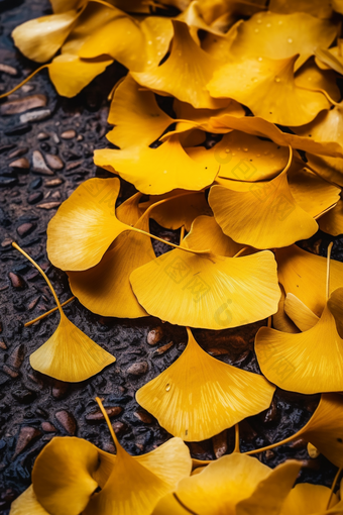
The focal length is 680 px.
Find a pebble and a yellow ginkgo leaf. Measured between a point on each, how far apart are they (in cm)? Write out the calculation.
Pebble: at (101, 416), depth: about 29.8 cm
Yellow ginkgo leaf: at (208, 289), depth: about 30.1 cm
Gap in the image plane: about 7.3 cm
Depth gap = 30.1 - 29.8 = 0.3 cm
Straight-line distance = sqrt(gap in the image plane^2 + depth gap^2) = sqrt(7.3^2 + 0.3^2) = 7.3 cm
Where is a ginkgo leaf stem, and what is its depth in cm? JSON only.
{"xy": [42, 274], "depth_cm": 32.3}
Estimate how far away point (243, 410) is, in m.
0.284
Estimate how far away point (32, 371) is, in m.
0.308
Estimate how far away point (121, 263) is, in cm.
31.9
